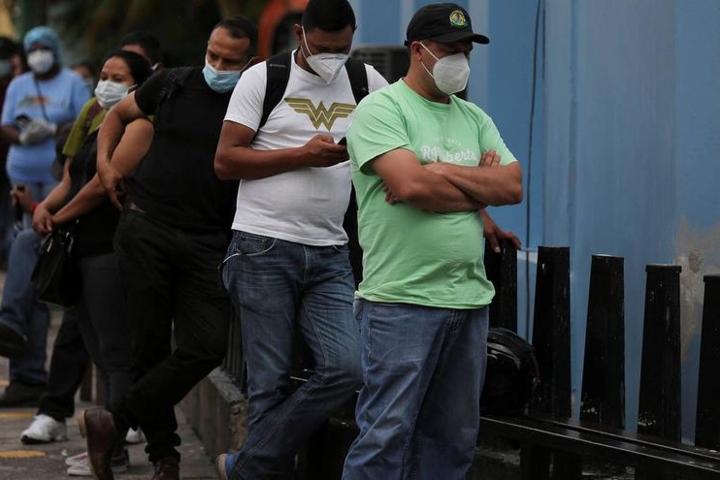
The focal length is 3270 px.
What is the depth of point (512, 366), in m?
10.125
